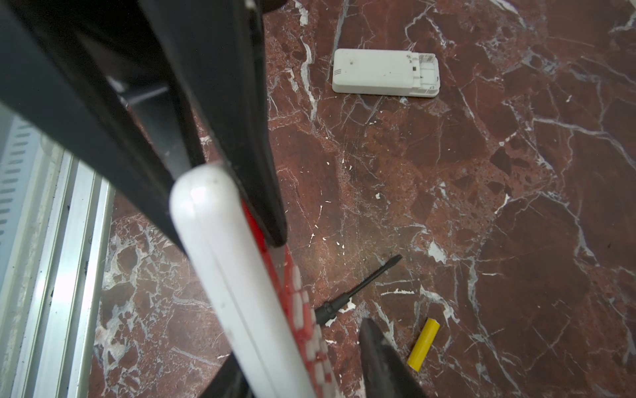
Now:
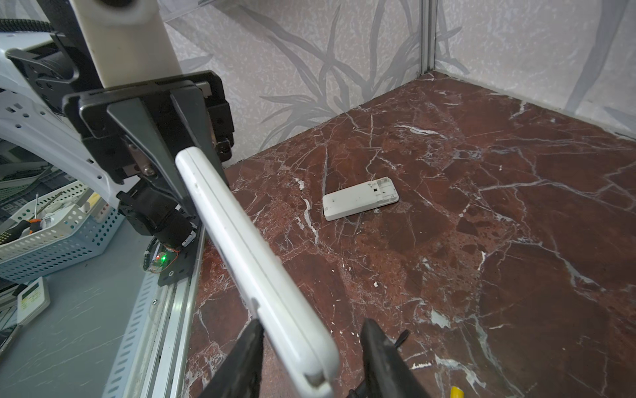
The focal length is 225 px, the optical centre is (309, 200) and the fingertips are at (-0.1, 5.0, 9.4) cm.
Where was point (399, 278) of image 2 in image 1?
[408, 196]
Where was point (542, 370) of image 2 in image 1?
[512, 319]
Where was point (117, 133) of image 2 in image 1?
out of view
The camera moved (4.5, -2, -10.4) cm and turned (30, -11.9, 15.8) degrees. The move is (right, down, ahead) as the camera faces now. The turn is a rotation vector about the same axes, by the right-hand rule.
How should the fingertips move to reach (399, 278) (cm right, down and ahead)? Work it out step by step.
Match in image 1: (408, 196)
Lens distortion: small
Corrected for the turn = (408, 196) rotated by (-30, 11.9, -15.8) degrees = (499, 287)
Parallax in x = 499 - 399 = 100 px
Pixels from centre = 499 - 309 = 190 px
Depth = (focal length · move right - pixels from centre · move ahead) / parallax = (225 · 4.5 - 190 · (-10.4)) / 100 = (1012.5 - (-1976)) / 100 = 2988.5 / 100 = 29.9 cm
Right of the camera ≈ 12.0 cm
Down from the camera ≈ 9.7 cm
Offset = (right, down, depth) - fingertips = (12.0, 9.7, 29.9) - (-0.1, 5.0, 9.4) = (12.1, 4.7, 20.5) cm
Between the fingers? no
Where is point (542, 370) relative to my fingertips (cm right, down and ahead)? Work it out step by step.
Match in image 1: (512, 319)
Lens distortion: small
Corrected for the turn = (512, 319) rotated by (-30, 11.9, -15.8) degrees = (907, 504)
Parallax in x = 907 - 542 = 365 px
Pixels from centre = 907 - 309 = 598 px
Depth = (focal length · move right - pixels from centre · move ahead) / parallax = (225 · 4.5 - 598 · (-10.4)) / 365 = (1012.5 - (-6219.2)) / 365 = 7231.7 / 365 = 19.8 cm
Right of the camera ≈ 20.6 cm
Down from the camera ≈ 14.1 cm
Offset = (right, down, depth) - fingertips = (20.6, 14.1, 19.8) - (-0.1, 5.0, 9.4) = (20.7, 9.1, 10.4) cm
Between the fingers? no
